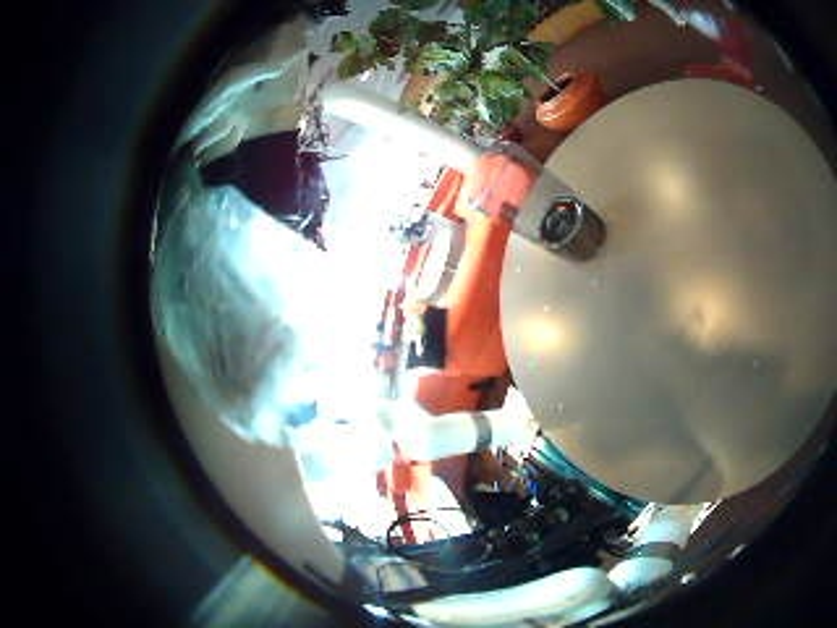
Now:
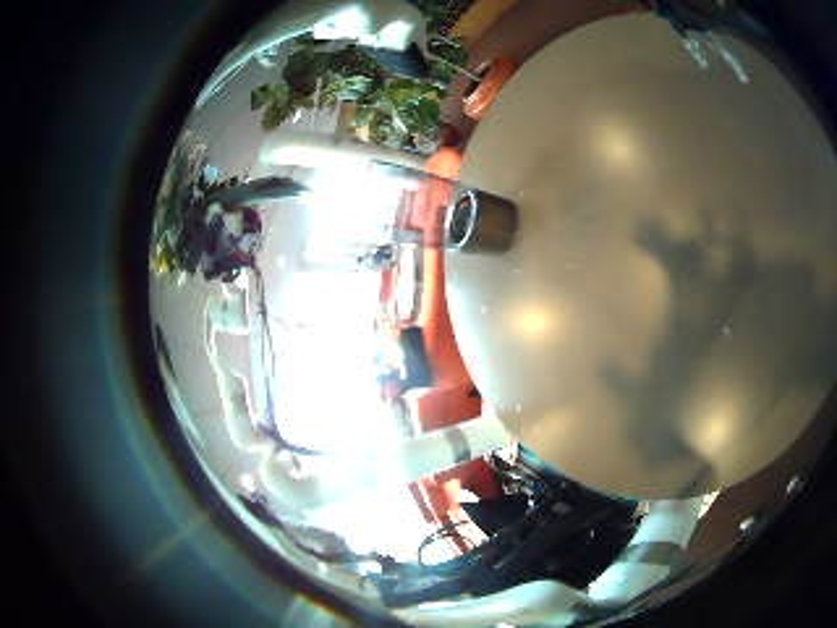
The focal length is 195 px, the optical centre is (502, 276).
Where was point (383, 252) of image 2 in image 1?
[414, 228]
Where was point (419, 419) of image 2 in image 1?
[416, 398]
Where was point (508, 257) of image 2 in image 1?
[587, 268]
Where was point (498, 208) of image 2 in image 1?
[594, 222]
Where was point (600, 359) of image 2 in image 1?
[657, 371]
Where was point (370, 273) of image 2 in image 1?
[398, 244]
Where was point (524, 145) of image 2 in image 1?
[620, 173]
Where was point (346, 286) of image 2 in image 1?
[372, 250]
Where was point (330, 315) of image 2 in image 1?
[349, 273]
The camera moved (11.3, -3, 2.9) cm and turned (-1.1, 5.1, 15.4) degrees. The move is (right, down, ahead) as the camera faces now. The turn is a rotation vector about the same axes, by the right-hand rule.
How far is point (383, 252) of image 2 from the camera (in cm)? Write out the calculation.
Match in image 1: (414, 228)
Lens distortion: too large to triangulate
Depth by eye ≈ 461.6 cm
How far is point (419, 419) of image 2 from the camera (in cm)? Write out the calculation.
Match in image 1: (416, 398)
Lens distortion: too large to triangulate
Depth by eye ≈ 123.3 cm
